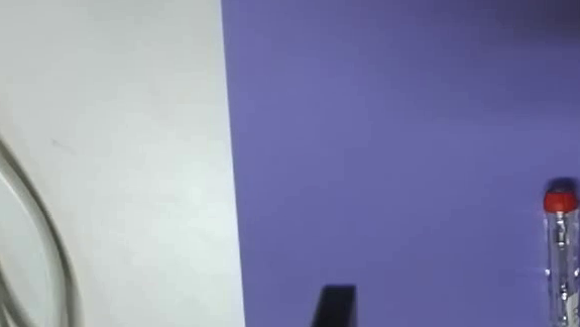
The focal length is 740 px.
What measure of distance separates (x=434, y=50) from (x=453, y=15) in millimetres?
18

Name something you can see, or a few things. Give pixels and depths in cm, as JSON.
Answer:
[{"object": "mat", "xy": [396, 99], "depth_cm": 34.4}, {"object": "screwdriver", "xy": [564, 268], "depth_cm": 33.1}]

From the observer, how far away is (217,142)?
14.43 inches

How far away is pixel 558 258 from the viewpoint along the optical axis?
13.00 inches

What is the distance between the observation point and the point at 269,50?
353mm

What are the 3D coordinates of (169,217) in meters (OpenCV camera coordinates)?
(-0.058, 0.027, 0.379)

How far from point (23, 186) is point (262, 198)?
0.117 metres

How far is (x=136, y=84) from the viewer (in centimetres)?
36.9

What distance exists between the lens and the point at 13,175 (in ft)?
1.274

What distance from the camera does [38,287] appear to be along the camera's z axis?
40.0 centimetres

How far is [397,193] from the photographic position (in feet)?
1.151

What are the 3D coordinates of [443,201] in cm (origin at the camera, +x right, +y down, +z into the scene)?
(7.3, 1.8, 34.7)

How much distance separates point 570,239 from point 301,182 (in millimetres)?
131

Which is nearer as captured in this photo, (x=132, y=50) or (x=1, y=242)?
(x=132, y=50)

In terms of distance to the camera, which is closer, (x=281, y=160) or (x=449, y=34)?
(x=449, y=34)

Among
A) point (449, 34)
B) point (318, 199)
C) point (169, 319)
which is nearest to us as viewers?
point (449, 34)

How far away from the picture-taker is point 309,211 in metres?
0.362

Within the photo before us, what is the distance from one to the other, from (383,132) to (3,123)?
0.182 metres
